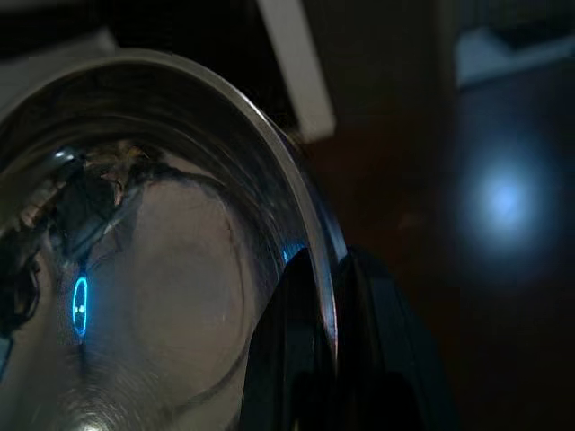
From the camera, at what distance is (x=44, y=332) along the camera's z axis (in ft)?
0.517

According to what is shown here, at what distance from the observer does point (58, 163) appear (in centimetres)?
16.4

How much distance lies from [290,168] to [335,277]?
0.028m

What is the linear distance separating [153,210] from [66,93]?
0.180 feet

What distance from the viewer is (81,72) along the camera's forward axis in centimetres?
13.3

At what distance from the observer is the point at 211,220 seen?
5.39 inches

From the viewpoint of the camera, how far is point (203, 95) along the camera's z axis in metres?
0.114

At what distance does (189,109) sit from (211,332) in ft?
0.256

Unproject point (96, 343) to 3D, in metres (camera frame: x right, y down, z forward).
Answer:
(-0.078, 0.053, 0.148)

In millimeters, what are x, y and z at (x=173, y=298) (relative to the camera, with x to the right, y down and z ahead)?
(-42, 32, 134)

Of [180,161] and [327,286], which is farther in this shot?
[180,161]

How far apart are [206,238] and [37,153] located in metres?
0.091

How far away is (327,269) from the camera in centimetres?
8.3

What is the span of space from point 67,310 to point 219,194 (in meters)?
0.088

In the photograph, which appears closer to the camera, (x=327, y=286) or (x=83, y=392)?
(x=327, y=286)

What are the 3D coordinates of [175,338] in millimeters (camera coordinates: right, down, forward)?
(-40, 45, 130)

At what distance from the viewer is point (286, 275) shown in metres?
0.088

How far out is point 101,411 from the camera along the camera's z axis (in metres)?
0.141

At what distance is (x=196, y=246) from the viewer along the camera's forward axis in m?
0.137

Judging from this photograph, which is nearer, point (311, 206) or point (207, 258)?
point (311, 206)

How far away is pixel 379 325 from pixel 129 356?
10.7 cm
